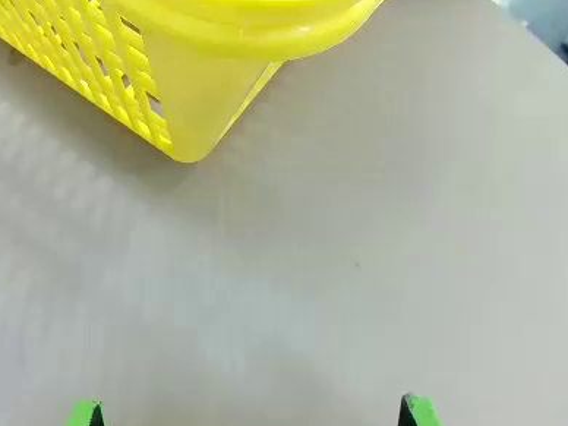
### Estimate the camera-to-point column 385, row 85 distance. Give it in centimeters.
29.9 centimetres

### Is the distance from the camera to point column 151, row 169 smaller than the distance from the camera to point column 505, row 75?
yes

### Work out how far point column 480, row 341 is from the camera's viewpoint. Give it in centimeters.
27.4 centimetres

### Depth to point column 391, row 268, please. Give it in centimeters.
27.3 centimetres

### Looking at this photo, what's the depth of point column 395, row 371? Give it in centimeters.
26.0 centimetres

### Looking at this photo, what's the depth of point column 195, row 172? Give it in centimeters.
26.3 centimetres

